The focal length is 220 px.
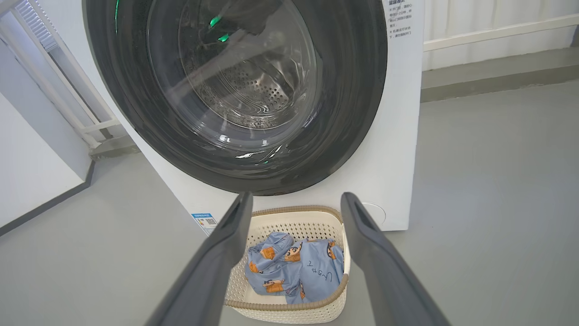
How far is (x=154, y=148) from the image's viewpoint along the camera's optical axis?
1.470ft

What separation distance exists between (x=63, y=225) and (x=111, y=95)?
101.7 centimetres

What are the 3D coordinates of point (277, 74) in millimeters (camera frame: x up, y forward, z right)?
(153, 390, -21)

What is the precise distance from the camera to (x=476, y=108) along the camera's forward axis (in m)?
0.880

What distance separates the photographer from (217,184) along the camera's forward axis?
1.550 feet

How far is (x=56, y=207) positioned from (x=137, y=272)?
3.218 ft

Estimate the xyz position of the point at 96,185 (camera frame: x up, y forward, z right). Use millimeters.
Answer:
(-131, 1252, -1107)

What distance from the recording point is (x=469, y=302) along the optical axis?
0.386m

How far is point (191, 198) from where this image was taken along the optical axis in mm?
570

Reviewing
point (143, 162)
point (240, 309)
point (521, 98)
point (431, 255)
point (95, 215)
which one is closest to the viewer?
point (240, 309)

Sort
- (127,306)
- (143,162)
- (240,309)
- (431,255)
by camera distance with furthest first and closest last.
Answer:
(143,162) → (127,306) → (431,255) → (240,309)

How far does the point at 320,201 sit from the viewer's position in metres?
0.503

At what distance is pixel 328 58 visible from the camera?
29.7cm

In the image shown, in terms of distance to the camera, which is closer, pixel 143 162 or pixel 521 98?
pixel 521 98

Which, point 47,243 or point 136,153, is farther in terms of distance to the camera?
point 136,153

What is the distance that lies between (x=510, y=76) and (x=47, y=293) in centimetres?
187.5

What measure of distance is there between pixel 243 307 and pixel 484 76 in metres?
1.235

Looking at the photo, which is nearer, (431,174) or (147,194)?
(431,174)

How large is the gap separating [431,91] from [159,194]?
127.9 cm

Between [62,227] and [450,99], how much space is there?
6.024 feet

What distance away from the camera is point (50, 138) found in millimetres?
1127

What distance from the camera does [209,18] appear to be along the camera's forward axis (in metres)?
0.343

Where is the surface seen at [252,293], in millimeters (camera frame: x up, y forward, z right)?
(-297, 504, -84)
